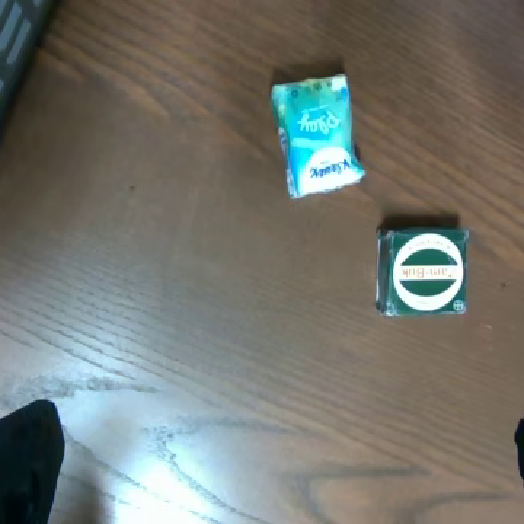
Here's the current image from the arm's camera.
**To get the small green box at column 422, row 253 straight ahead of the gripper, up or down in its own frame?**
down

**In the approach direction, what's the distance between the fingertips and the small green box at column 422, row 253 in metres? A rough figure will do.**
0.24m

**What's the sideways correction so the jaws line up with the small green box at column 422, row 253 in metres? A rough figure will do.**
0.10m to the right

